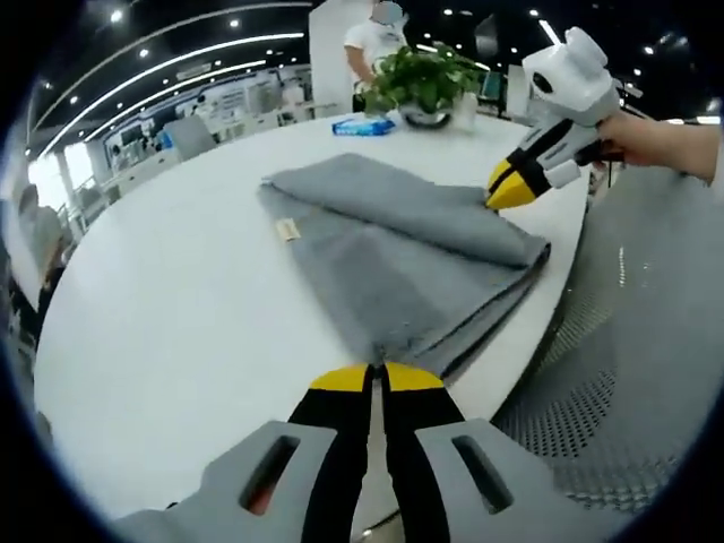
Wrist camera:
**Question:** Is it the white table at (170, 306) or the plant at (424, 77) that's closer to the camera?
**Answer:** The white table

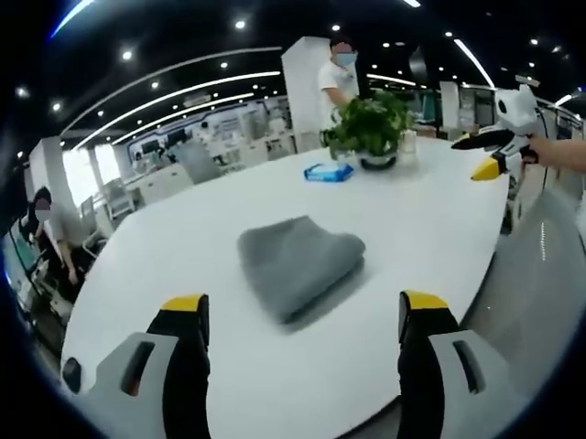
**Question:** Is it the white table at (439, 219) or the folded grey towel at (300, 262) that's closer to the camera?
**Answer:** The folded grey towel

